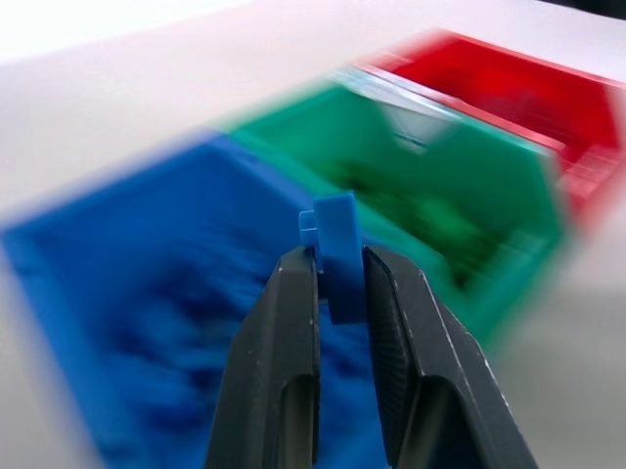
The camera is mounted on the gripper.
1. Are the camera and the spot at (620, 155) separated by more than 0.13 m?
Yes
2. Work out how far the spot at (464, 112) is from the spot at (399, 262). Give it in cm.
19.0 cm
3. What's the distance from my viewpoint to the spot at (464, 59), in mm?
335 mm
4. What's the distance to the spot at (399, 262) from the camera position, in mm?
81 mm
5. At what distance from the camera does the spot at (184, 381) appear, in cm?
17.7 cm
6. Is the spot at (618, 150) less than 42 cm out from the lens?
Yes
